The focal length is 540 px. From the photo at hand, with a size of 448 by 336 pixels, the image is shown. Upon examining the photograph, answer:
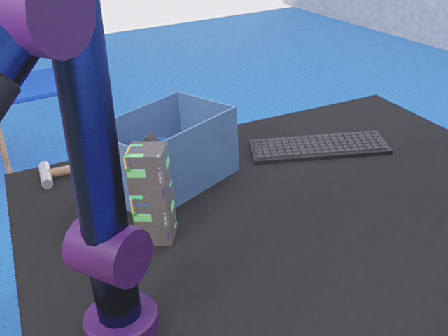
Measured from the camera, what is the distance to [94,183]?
0.738 metres

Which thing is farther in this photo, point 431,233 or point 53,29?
point 431,233

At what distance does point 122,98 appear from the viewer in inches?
151.39

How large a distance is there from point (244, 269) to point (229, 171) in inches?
14.73

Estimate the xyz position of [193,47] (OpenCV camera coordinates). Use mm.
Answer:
(-278, -1101, 4957)

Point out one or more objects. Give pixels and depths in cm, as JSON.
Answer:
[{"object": "keyboard", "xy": [318, 147], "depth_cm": 142.8}]

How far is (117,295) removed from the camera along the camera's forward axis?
82.4 cm

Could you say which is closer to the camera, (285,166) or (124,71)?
(285,166)

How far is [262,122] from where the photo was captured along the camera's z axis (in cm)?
163.7

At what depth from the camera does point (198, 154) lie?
1.241m

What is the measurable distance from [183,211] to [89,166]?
505mm

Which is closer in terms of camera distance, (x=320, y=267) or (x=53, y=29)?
(x=53, y=29)

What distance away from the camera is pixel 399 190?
1.246 m

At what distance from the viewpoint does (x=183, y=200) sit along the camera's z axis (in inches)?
48.95

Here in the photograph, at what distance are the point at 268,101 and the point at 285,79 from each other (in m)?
0.470

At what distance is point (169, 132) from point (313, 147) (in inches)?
14.99

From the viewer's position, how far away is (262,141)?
148.2cm

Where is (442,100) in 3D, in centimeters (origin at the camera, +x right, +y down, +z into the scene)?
(139.6, -43.3, 348.1)
